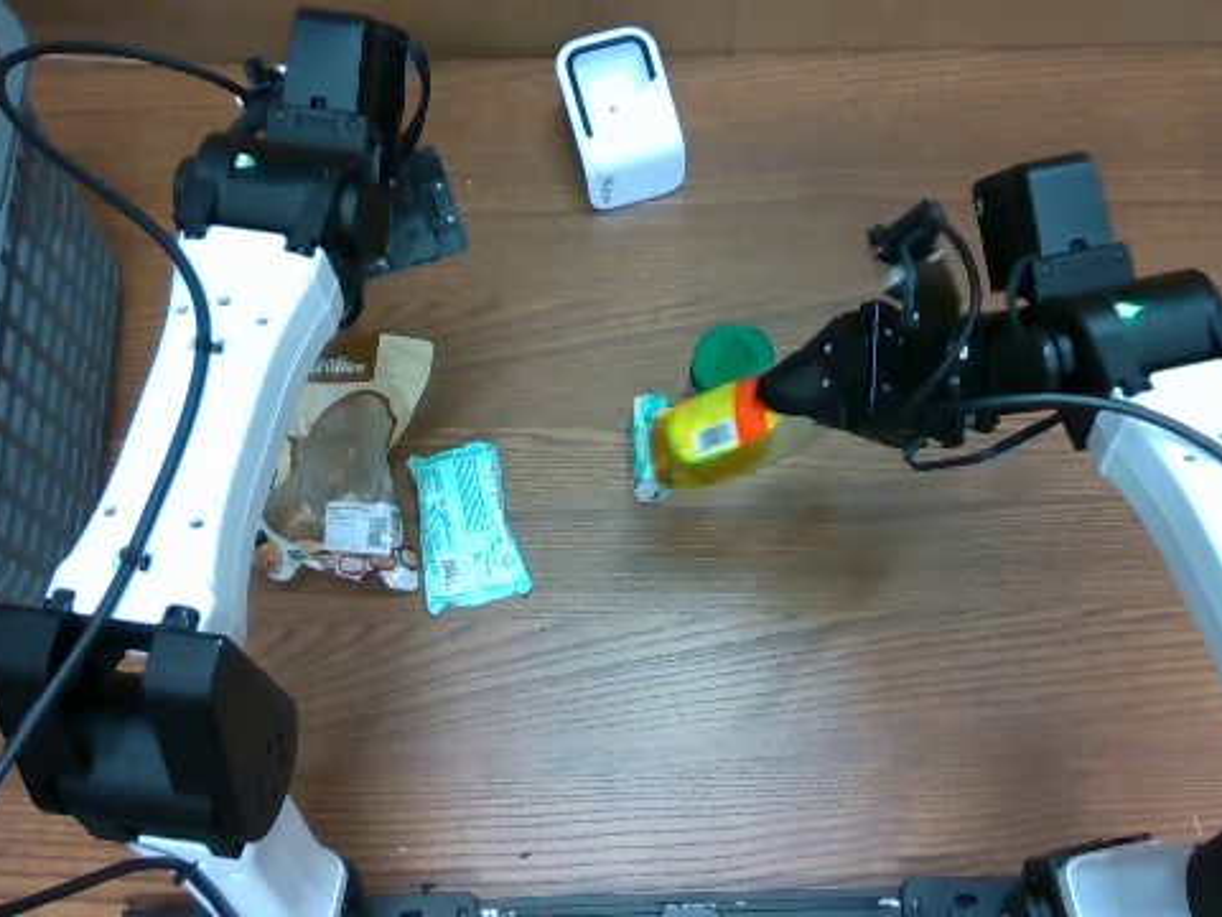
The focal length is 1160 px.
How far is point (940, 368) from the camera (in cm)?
63.2
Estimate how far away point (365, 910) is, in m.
0.709
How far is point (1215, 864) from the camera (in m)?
0.466
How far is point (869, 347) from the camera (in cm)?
63.7
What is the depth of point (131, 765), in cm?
46.4
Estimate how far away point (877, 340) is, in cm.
63.7
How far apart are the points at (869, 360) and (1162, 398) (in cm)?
17.4
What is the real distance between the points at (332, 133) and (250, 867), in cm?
35.4
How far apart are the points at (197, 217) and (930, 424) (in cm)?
40.0
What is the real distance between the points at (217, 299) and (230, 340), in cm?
2.2
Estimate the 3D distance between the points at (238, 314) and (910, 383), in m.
0.356
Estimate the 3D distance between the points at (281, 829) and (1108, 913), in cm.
44.3
